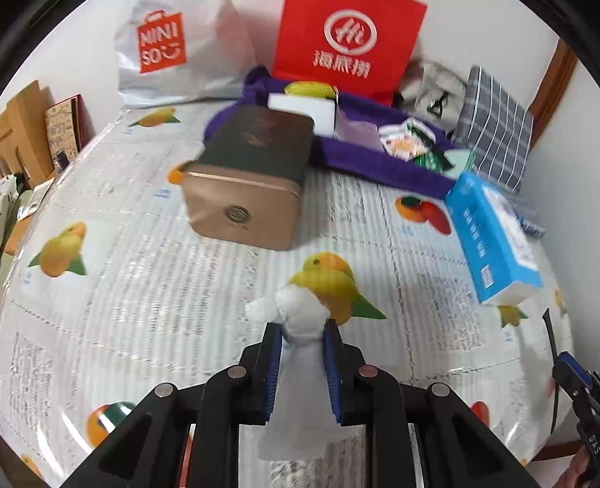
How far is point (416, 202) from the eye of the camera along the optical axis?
265mm

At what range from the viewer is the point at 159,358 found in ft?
0.396

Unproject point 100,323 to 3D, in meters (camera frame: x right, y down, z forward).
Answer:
(-0.144, 0.052, 0.121)

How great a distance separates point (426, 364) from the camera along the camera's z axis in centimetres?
15.0

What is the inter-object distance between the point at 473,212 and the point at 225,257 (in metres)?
0.265

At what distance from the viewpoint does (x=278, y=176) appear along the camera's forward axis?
5.66 inches

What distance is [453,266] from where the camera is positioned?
0.220 m

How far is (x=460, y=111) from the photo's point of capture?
1.127 feet

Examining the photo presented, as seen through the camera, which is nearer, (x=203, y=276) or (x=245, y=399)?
(x=245, y=399)

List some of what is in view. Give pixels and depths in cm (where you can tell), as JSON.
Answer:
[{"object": "red paper bag", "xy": [348, 40]}, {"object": "white knotted cloth", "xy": [299, 345], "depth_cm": 10.8}, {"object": "table", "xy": [121, 228], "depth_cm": 17.0}, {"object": "white sponge block", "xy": [305, 111]}, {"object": "white plastic bag", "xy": [176, 52]}, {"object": "purple tray", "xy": [383, 165], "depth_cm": 24.7}]

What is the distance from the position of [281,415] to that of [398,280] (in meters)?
0.147

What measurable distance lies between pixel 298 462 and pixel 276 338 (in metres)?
0.091

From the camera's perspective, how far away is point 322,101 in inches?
10.08

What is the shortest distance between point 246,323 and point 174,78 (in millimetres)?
364

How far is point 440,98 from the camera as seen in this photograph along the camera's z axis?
35.1cm

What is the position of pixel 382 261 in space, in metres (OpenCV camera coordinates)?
(0.072, 0.015, 0.201)

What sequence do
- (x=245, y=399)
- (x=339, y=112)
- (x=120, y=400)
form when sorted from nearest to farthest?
(x=245, y=399), (x=120, y=400), (x=339, y=112)

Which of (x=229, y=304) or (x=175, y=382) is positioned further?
(x=229, y=304)
